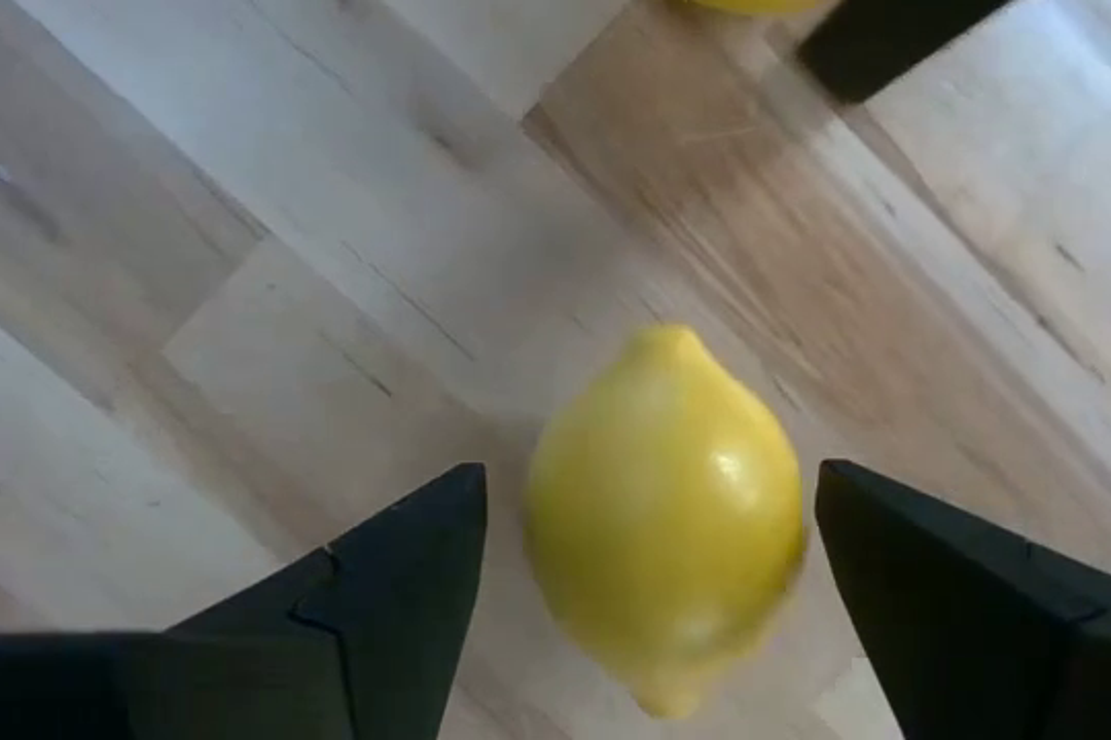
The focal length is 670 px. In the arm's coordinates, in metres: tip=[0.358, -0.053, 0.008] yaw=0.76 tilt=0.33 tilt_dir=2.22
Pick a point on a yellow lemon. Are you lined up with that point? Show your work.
Yellow lemon: pixel (663, 500)
Spot straight below the gripper: (668, 486)
Offset right in the image ≈ -0.003 m
Offset up in the image ≈ 0.001 m
Image right, in the arm's axes = (cos(yaw), sin(yaw)) = (cos(0.76), sin(0.76)) = (0.725, 0.689)
Image up, in the arm's axes = (-sin(yaw), cos(yaw)) = (-0.689, 0.725)
Move = offset right * image right + offset up * image up = -0.003 * (0.725, 0.689) + 0.001 * (-0.689, 0.725) = (-0.003, -0.001) m
Target = tip + move = (0.358, -0.053) + (-0.003, -0.001) = (0.355, -0.054) m
Distance to move = sqrt((-0.003)^2 + (-0.001)^2) = 0.003 m
Lined up (within 0.02 m)? 0.003 < 0.02, so yes
